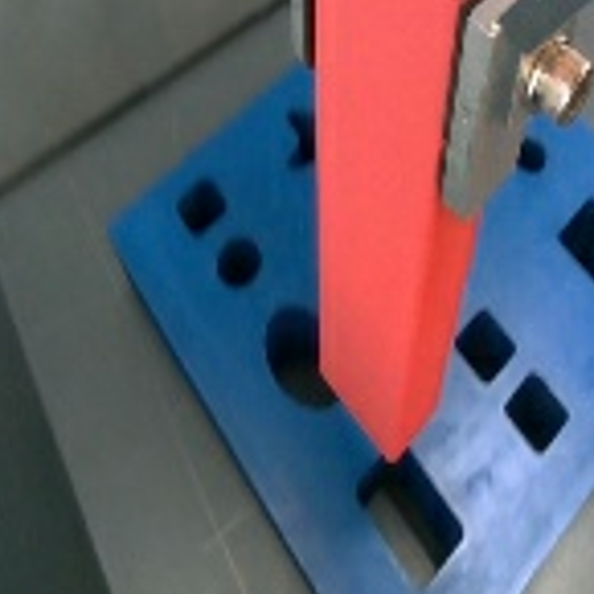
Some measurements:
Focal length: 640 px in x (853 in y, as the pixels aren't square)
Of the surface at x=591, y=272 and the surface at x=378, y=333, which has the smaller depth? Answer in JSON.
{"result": "surface at x=378, y=333"}
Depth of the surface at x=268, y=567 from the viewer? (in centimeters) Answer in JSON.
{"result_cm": 32.4}
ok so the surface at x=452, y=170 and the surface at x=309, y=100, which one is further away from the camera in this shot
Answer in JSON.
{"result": "surface at x=309, y=100"}
